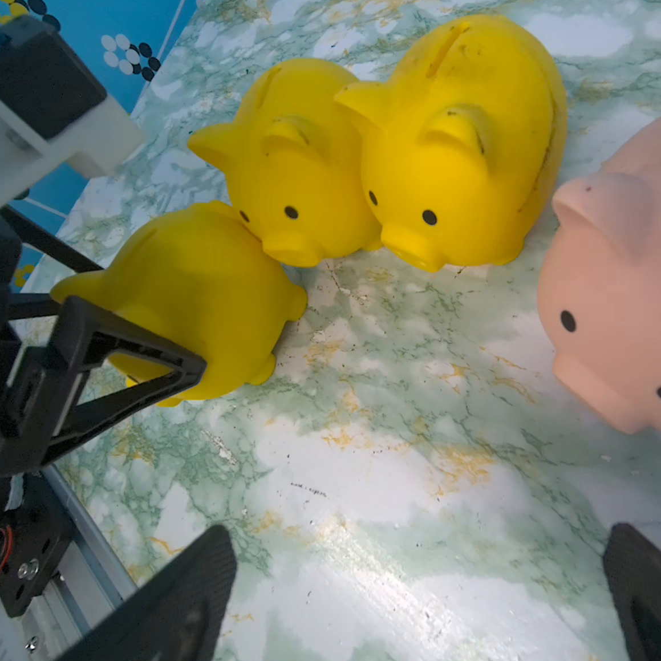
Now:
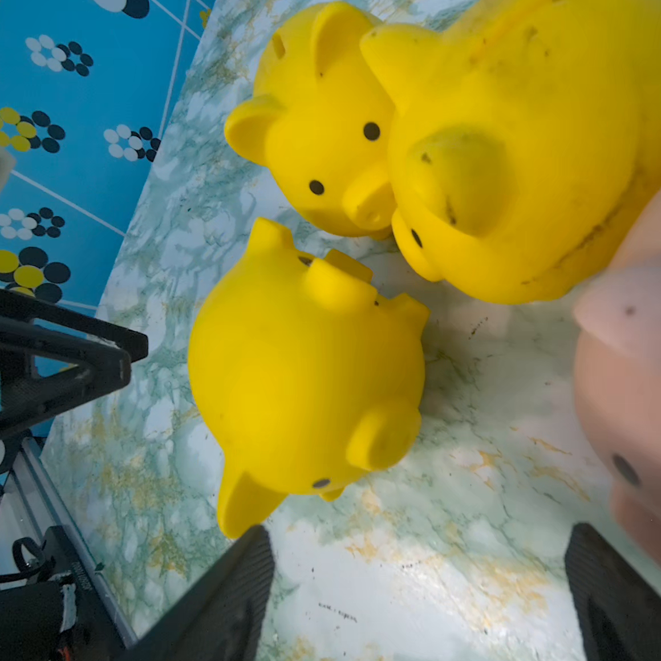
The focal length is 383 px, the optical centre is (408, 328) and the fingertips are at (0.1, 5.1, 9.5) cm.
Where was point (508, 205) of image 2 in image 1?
[498, 144]
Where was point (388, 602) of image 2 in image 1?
[356, 480]
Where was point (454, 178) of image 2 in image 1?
[475, 120]
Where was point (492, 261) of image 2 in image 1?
[494, 194]
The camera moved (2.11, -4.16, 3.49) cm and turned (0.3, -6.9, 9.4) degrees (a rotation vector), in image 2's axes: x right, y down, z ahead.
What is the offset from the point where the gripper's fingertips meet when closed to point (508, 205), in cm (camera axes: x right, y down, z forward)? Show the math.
Same point in image 1: (498, 144)
Lens distortion: small, but non-square pixels can throw off triangulation
Depth ≈ 11.6 cm
Right of the camera ≈ 3.0 cm
Down from the camera ≈ -3.5 cm
Offset = (right, down, depth) - fingertips = (3.0, -3.5, 11.6) - (0.1, 5.1, 9.5) = (2.9, -8.6, 2.1) cm
Between the fingers? no
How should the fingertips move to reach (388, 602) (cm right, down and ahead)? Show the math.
Same point in image 1: (356, 480)
Lens distortion: small
Without the rotation = (356, 480) rotated by (-0.3, 6.9, -9.4) degrees = (428, 484)
Shift in y = 484 - 602 = -118 px
Pixels from centre = 484 - 328 = 156 px
Depth = (focal length × move down - pixels from centre × move ahead) / shift = (383 × (-4.16) - 156 × 3.49) / (-118) = (-1593.28 - 544.44) / (-118) = -2137.72 / (-118) = 18.1 cm
Right of the camera ≈ -1.0 cm
Down from the camera ≈ 12.1 cm
Offset = (right, down, depth) - fingertips = (-1.0, 12.1, 18.1) - (0.1, 5.1, 9.5) = (-1.1, 7.0, 8.6) cm
Between the fingers? no
